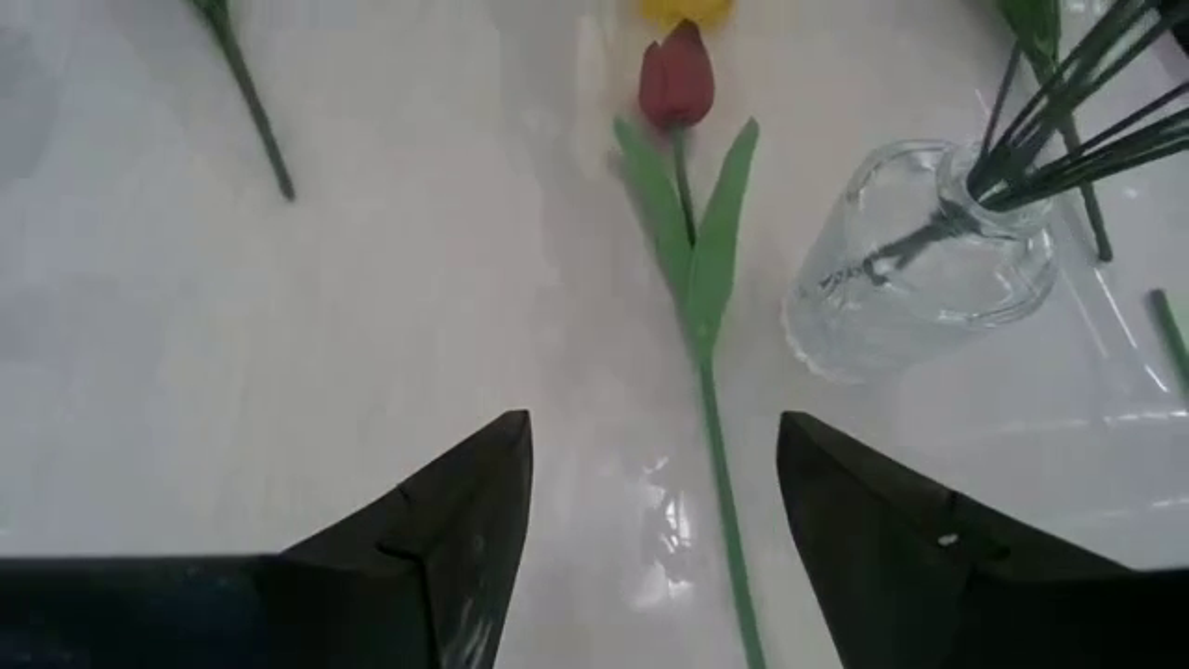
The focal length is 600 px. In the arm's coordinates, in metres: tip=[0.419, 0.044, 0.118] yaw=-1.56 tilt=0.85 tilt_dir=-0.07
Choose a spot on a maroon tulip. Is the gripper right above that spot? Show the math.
Maroon tulip: pixel (675, 78)
Spot straight below the gripper: (601, 544)
Offset right in the image ≈ 0.029 m
Offset up in the image ≈ 0.195 m
Image right, in the arm's axes = (cos(yaw), sin(yaw)) = (cos(-1.56), sin(-1.56)) = (0.011, -1.000)
Image up, in the arm's axes = (-sin(yaw), cos(yaw)) = (1.000, 0.011)
Move = offset right × image right + offset up × image up = 0.029 × (0.011, -1.000) + 0.195 × (1.000, 0.011) = (0.195, -0.027) m
New position = tip + move = (0.419, 0.044) + (0.195, -0.027) = (0.614, 0.017) m
Length of the move = √(0.195² + (-0.027)²) = 0.197 m
Lined up (within 0.02 m)? 0.197 ≥ 0.02, so no
